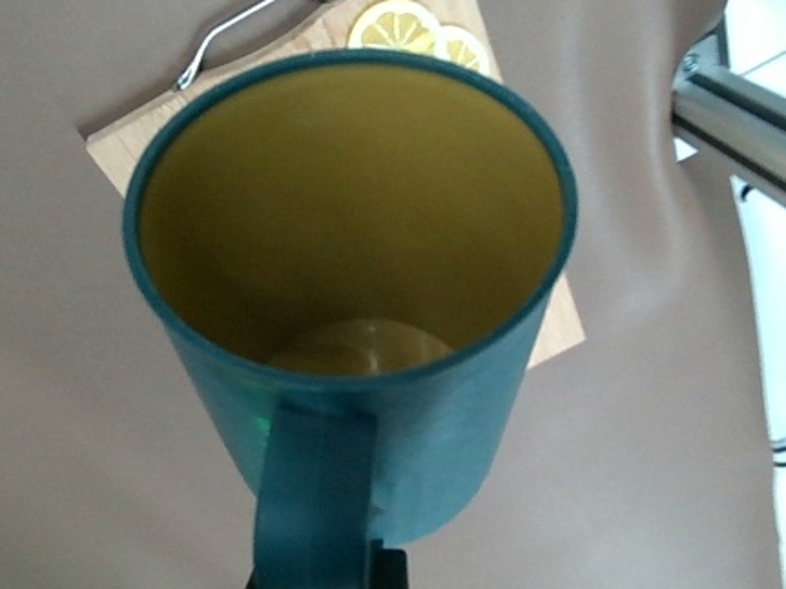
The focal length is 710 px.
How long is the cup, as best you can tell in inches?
About 4.3 inches.
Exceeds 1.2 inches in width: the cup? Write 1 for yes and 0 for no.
1
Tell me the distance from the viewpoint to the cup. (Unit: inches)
About 7.5 inches.
